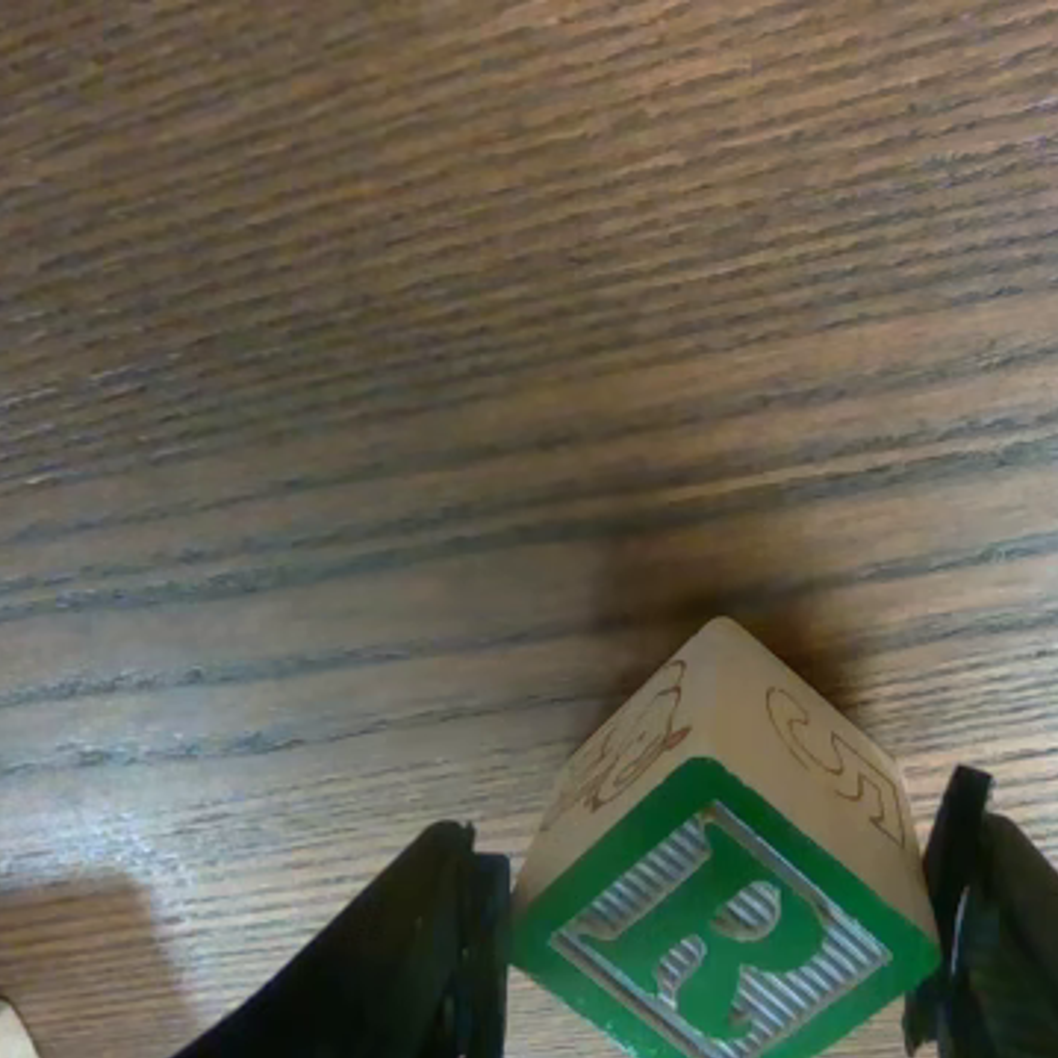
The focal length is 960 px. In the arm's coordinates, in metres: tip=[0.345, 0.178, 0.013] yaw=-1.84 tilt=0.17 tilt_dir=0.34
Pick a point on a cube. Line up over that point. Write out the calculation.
Cube: pixel (723, 926)
Spot straight below the gripper: (658, 878)
Error right in the image ≈ 0.006 m
Error up in the image ≈ 0.003 m
Image right, in the arm's axes = (cos(yaw), sin(yaw)) = (cos(-1.84), sin(-1.84)) = (-0.266, -0.964)
Image up, in the arm's axes = (-sin(yaw), cos(yaw)) = (0.964, -0.266)
Move = error right × image right + error up × image up = 0.006 × (-0.266, -0.964) + 0.003 × (0.964, -0.266) = (0.001, -0.007) m
Goal = tip + move = (0.345, 0.178) + (0.001, -0.007) = (0.346, 0.171) m
Length of the move = √(0.001² + (-0.007)²) = 0.007 m
Lined up before moving (within 0.02 m)? 0.007 < 0.02, so yes
